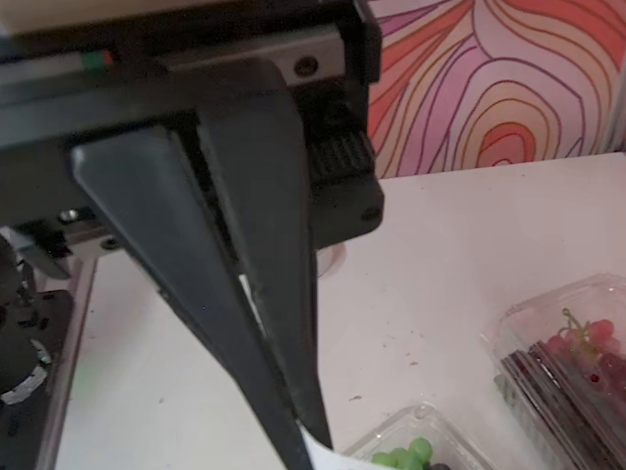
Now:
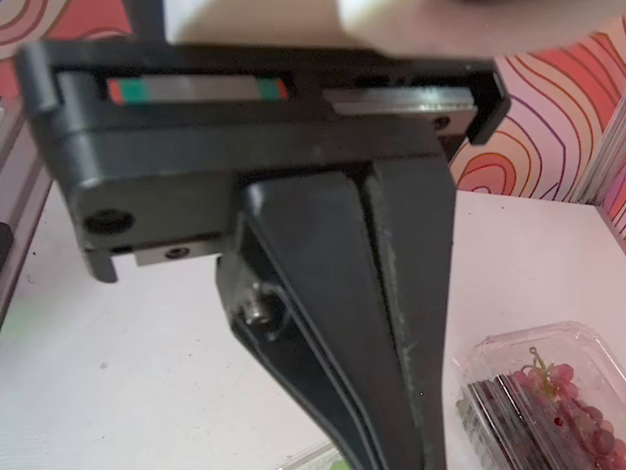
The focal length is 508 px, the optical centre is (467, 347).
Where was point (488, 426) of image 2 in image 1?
[526, 397]
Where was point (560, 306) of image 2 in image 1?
[596, 263]
